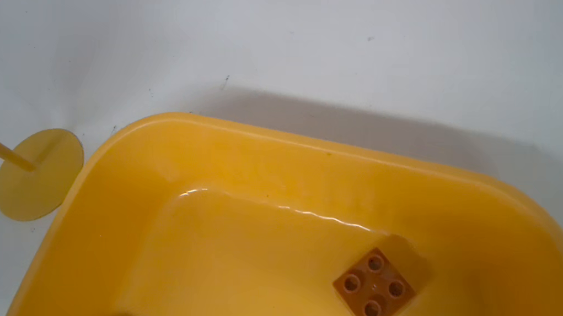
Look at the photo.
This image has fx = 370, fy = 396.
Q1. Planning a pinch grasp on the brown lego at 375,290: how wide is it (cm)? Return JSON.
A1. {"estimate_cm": 3.1}

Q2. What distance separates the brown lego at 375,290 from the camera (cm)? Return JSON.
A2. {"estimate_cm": 19.5}

